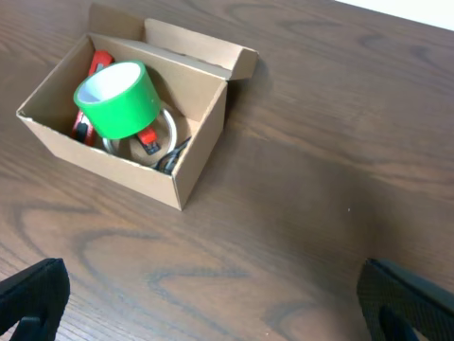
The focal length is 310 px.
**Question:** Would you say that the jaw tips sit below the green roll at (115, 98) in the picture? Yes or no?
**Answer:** yes

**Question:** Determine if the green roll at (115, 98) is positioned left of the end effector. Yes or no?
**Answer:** yes

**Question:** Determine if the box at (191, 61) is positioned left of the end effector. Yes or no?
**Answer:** yes

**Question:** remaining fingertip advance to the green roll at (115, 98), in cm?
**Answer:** 25.1 centimetres

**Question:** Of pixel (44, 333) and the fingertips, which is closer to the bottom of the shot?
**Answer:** pixel (44, 333)

